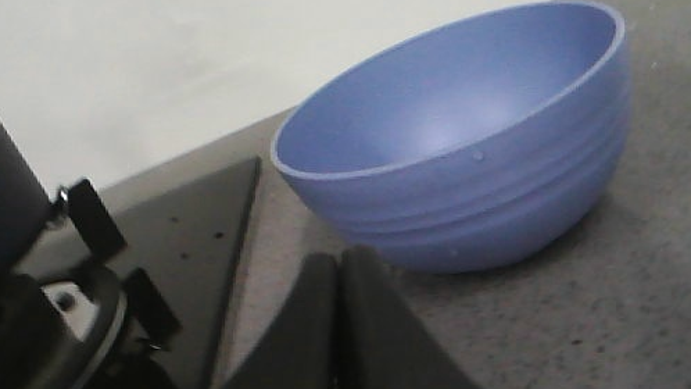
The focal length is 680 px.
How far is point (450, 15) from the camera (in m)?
0.591
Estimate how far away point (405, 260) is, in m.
0.249
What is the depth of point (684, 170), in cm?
28.0
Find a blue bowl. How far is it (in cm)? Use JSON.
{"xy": [464, 146], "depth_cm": 20.8}
